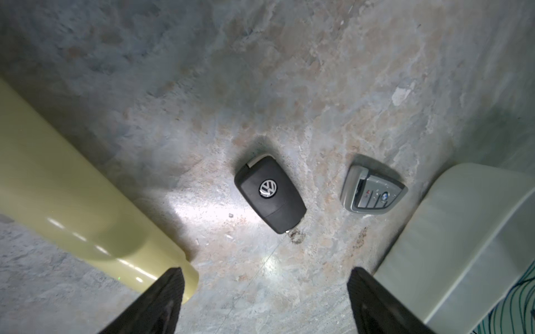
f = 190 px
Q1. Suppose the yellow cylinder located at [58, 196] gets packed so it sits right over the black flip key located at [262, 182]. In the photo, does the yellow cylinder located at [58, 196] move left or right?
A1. right

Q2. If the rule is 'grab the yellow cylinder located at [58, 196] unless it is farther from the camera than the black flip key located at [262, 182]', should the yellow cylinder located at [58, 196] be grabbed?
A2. yes

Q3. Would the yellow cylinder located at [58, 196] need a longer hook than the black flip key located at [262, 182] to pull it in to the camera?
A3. no

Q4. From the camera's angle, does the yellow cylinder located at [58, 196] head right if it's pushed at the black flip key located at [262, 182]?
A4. yes

